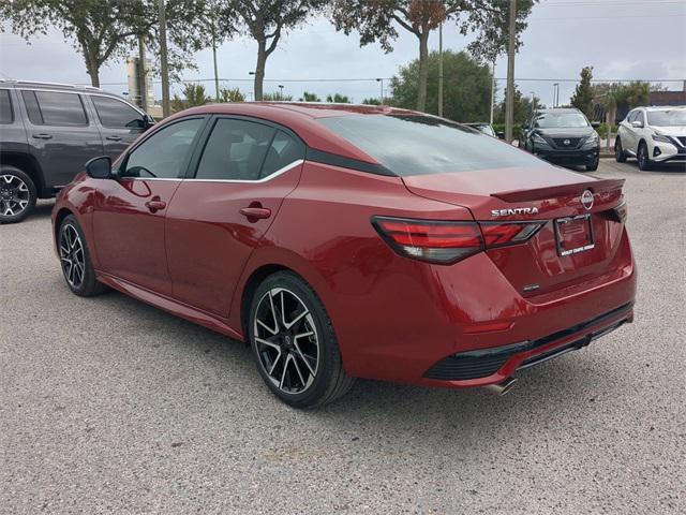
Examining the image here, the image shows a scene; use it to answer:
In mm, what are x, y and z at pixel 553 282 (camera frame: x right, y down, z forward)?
(958, 115, 2781)

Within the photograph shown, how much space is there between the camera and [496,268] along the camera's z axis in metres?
2.58

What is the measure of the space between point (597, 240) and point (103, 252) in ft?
11.6

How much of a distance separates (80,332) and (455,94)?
222 ft

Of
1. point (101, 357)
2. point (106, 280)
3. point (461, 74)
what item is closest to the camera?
point (101, 357)

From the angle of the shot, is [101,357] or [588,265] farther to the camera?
[101,357]

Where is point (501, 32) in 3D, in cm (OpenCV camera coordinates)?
(781, -1110, 3022)

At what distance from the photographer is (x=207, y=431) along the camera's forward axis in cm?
298

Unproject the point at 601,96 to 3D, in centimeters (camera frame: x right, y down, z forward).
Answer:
(2924, -1822, 6906)

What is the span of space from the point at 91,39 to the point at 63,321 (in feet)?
73.7

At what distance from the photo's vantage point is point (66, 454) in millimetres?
2766

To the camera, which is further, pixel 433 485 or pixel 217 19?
pixel 217 19

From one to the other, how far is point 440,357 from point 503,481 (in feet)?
1.91

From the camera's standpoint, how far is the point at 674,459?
270cm

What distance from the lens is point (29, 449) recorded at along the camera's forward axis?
281 centimetres

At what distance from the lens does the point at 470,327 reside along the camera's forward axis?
2.52 metres

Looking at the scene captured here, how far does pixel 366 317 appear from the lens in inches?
107

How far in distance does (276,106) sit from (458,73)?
6883 centimetres

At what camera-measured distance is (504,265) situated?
2.59 meters

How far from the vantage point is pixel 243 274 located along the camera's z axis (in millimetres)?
3295

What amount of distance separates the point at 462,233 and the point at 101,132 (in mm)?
8519

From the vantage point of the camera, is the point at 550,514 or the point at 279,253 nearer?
the point at 550,514

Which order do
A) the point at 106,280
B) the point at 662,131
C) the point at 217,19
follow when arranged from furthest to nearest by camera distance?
the point at 217,19 → the point at 662,131 → the point at 106,280
